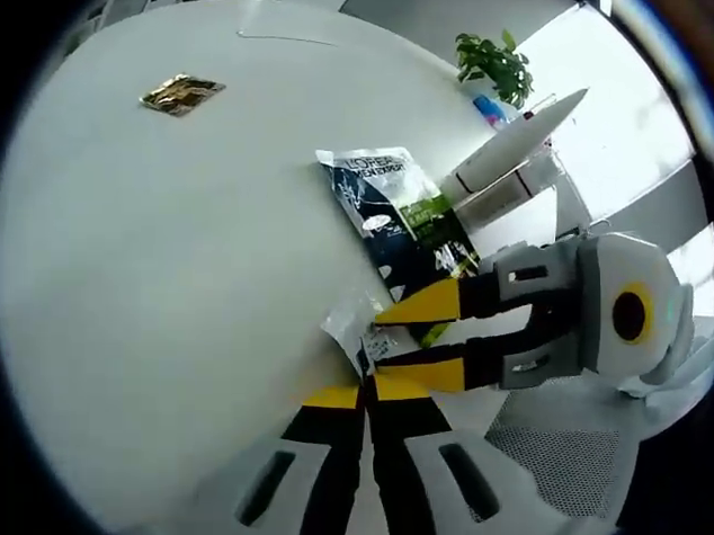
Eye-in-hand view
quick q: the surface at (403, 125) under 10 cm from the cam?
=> no
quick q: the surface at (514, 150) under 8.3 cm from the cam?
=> no
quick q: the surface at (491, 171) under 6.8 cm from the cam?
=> no
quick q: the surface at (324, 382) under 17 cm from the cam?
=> yes
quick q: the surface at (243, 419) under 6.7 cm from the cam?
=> no
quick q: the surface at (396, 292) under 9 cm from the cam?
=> no
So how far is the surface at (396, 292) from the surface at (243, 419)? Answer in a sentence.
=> It comes to 11.9 cm.
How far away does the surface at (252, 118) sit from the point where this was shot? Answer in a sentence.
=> The depth is 15.1 cm.
